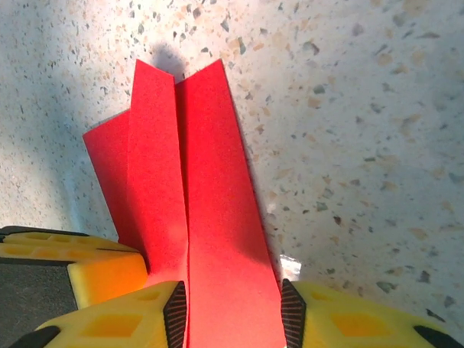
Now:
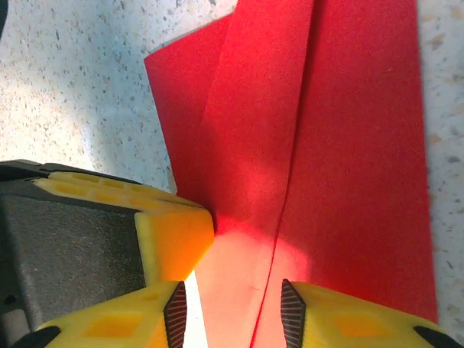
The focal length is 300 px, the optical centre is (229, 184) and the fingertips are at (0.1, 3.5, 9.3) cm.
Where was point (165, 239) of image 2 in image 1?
[99, 282]
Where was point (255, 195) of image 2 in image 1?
[169, 240]
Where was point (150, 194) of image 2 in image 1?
[93, 244]
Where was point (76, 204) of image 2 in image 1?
[19, 263]
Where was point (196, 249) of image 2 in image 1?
[131, 287]
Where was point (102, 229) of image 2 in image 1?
[40, 280]
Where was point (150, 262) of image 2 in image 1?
[84, 302]
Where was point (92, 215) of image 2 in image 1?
[32, 270]
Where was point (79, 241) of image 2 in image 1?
[22, 292]
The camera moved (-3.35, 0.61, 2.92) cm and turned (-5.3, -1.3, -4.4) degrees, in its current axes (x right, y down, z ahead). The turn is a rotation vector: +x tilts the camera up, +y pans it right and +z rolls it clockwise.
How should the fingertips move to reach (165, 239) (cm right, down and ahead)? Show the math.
Same point in image 1: (99, 282)
Lens distortion: small
Corrected for the turn = (99, 282) rotated by (5.3, 1.3, 4.4) degrees = (104, 242)
Disparity in x = 104 - 165 = -61 px
Pixels from centre = 104 - 229 = -125 px
Depth = (focal length * move right - pixels from centre * move ahead) / disparity = (300 * (-3.35) - (-125) * 2.92) / (-61) = (-1005 - (-365)) / (-61) = -640 / (-61) = 10.5 cm
Right of the camera = (x - centre x) * depth / focal length = (165 - 229) * 10.5 / 300 = -2.2 cm
Down from the camera = (y - centre y) * depth / focal length = (239 - 184) * 10.5 / 300 = 1.9 cm
From the fingertips = (right, down, depth) - fingertips = (-2.2, 1.9, 10.5) - (0.1, 3.5, 9.3) = (-2.3, -1.6, 1.2) cm
Would the fingertips close on that exact spot? no
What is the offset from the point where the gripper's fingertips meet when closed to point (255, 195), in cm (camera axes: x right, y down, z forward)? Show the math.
Same point in image 1: (169, 240)
Lens distortion: small
Corrected for the turn = (169, 240) rotated by (5.3, 1.3, 4.4) degrees = (174, 207)
Disparity in x = 174 - 255 = -81 px
Pixels from centre = 174 - 229 = -55 px
Depth = (focal length * move right - pixels from centre * move ahead) / disparity = (300 * (-3.35) - (-55) * 2.92) / (-81) = (-1005 - (-160.6)) / (-81) = -844.4 / (-81) = 10.4 cm
Right of the camera = (x - centre x) * depth / focal length = (255 - 229) * 10.4 / 300 = 0.9 cm
Down from the camera = (y - centre y) * depth / focal length = (195 - 184) * 10.4 / 300 = 0.4 cm
From the fingertips = (right, down, depth) - fingertips = (0.9, 0.4, 10.4) - (0.1, 3.5, 9.3) = (0.8, -3.1, 1.1) cm
Would the fingertips close on that exact spot? no
